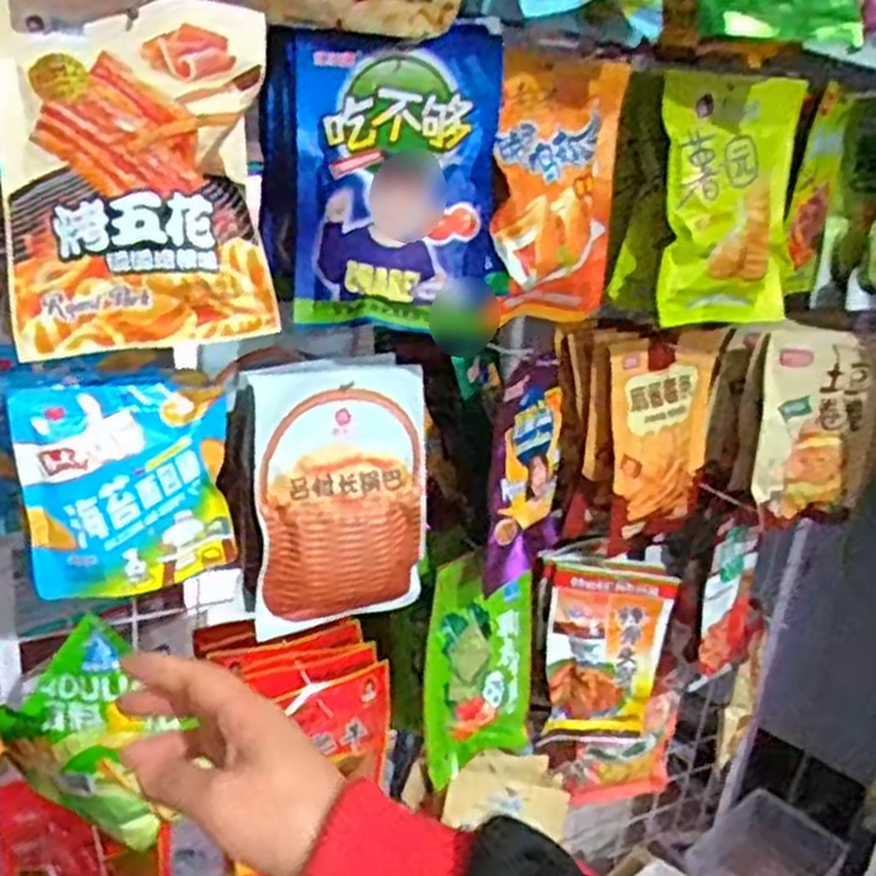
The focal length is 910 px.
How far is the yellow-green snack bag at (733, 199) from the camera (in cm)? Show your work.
Edges: (736, 75), (718, 323)
Real span ≈ 24.8 cm
Span in the image = √((736 − 718)² + (323 − 75)²) = 249 px
Distance from the camera = focal length × real span ÷ span in the image = 910 × 24.8 ÷ 249 = 90.6 cm
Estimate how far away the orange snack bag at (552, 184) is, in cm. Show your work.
Edges: (567, 53), (534, 317)
Real span ≈ 24.1 cm
Span in the image = √((567 − 534)² + (317 − 53)²) = 266 px
Distance from the camera = focal length × real span ÷ span in the image = 910 × 24.1 ÷ 266 = 82.4 cm
